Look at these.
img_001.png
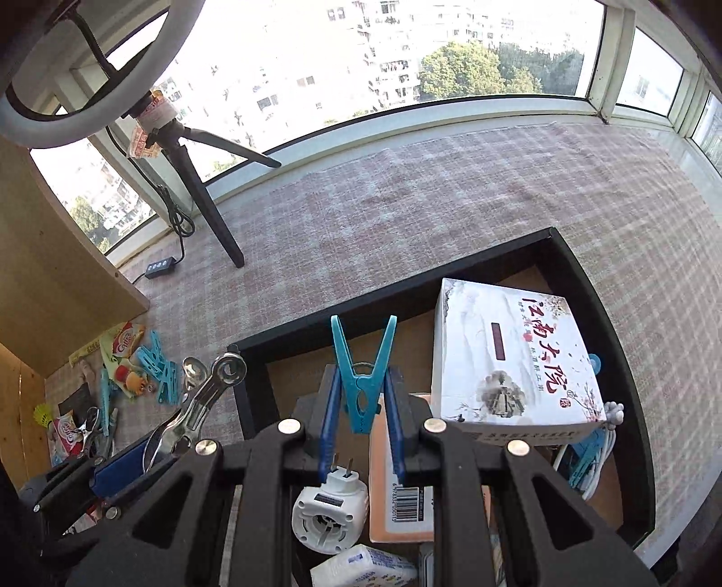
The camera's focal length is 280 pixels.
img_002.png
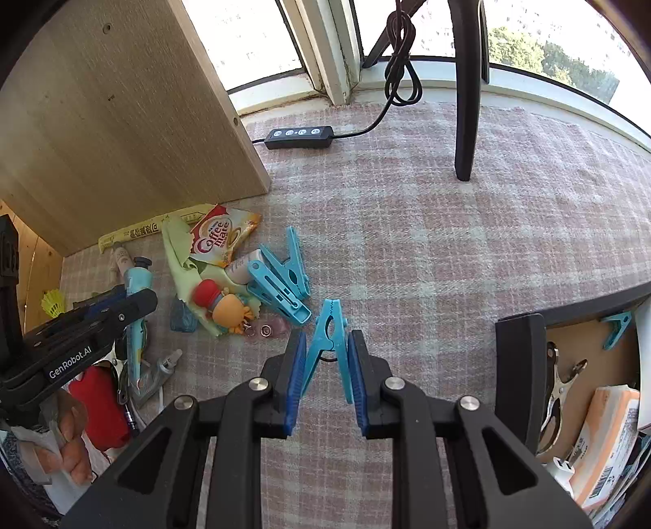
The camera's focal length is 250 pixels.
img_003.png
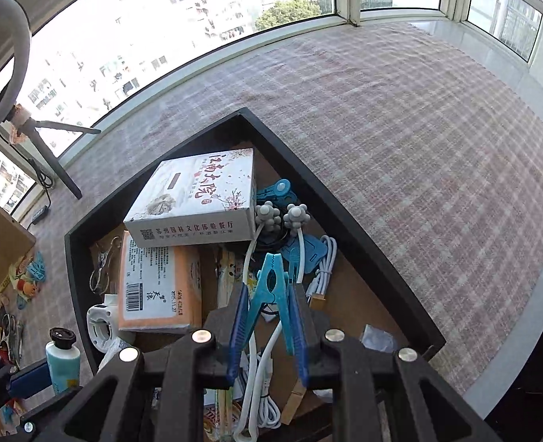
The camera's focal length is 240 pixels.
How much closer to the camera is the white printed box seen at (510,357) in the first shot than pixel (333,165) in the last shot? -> 13.7 cm
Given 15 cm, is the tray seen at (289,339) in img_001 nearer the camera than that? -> nope
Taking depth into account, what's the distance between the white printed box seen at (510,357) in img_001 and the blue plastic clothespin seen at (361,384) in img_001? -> approximately 10.4 cm
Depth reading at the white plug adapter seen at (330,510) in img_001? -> approximately 14.8 cm
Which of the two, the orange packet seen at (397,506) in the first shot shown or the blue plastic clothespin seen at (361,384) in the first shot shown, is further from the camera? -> the orange packet
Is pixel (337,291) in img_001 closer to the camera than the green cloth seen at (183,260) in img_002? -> nope
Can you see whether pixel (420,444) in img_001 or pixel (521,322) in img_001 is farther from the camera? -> pixel (521,322) in img_001
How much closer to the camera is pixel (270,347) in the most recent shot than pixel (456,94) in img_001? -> 16.1 cm
